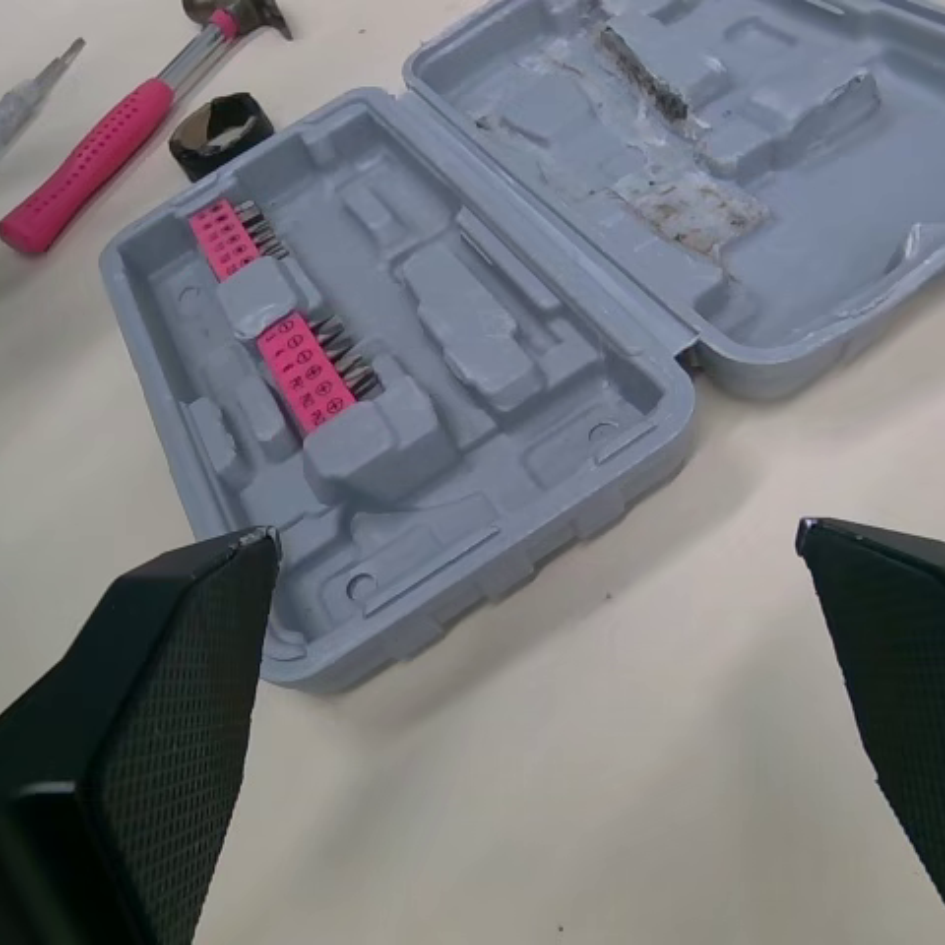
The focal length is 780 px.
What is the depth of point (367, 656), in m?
0.170
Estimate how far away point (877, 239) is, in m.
0.204
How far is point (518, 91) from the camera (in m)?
0.290
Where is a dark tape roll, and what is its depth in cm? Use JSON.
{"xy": [231, 123], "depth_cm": 32.4}
